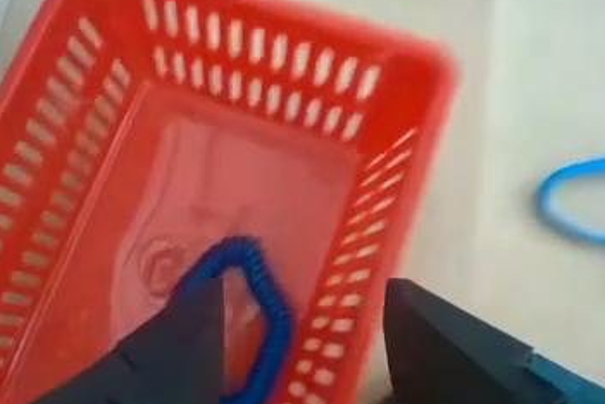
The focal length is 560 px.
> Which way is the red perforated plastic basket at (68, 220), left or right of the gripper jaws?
Left
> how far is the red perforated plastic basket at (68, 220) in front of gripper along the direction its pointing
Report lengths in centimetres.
Approximately 8.2 cm
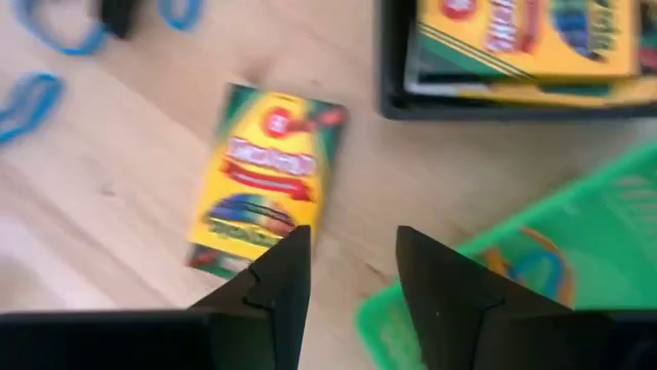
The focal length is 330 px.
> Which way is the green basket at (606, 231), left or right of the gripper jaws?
Right
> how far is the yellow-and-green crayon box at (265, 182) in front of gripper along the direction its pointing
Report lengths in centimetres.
Approximately 8.0 cm
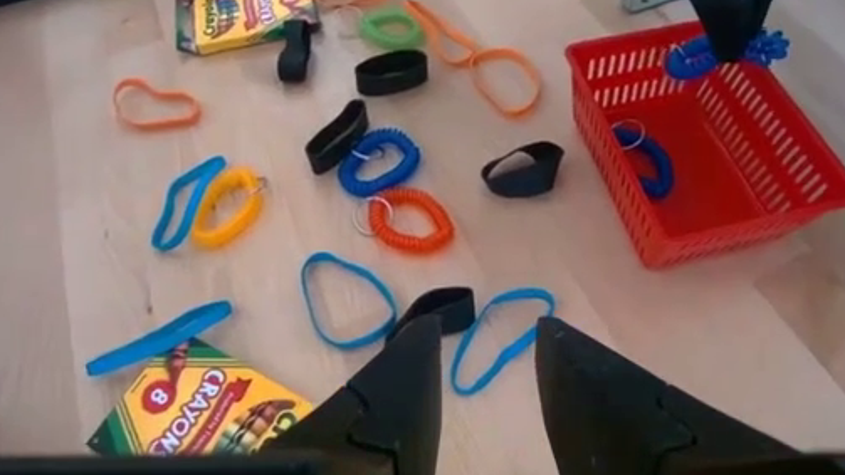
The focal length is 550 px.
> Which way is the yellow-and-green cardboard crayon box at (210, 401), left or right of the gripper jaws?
Left
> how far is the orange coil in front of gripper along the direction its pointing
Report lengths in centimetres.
Approximately 23.8 cm
